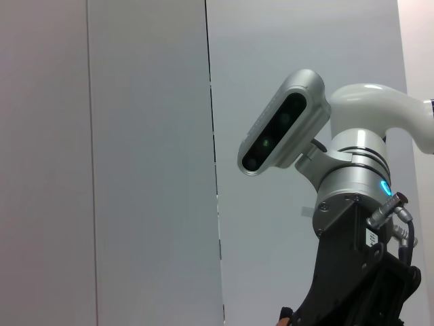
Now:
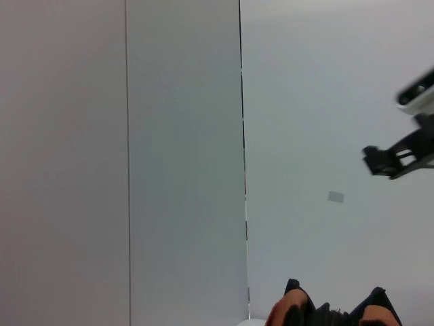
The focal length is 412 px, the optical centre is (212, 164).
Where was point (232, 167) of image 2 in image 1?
[204, 185]
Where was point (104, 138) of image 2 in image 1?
[67, 161]
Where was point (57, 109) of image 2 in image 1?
[14, 131]
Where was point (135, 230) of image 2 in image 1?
[103, 258]
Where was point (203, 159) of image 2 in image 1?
[174, 178]
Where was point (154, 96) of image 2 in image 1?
[121, 115]
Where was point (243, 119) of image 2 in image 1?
[213, 136]
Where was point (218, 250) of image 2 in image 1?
[192, 273]
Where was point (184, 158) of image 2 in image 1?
[154, 178]
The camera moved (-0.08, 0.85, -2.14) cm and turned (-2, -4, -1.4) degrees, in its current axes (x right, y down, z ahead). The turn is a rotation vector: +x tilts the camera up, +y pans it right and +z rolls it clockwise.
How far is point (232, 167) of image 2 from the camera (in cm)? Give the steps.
Match in image 1: (204, 185)
Lens distortion: small
Without the rotation = (204, 185) rotated by (2, 4, 1.4) degrees = (232, 171)
Disparity in y = 171 - 167 = 4 px, too small to triangulate
Depth ≈ 88.8 cm
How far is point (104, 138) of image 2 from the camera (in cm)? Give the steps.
Match in image 1: (67, 161)
Lens distortion: small
Without the rotation = (67, 161) rotated by (2, 4, 1.4) degrees = (99, 144)
Disparity in y = 144 - 138 = 6 px, too small to triangulate
Depth ≈ 55.0 cm
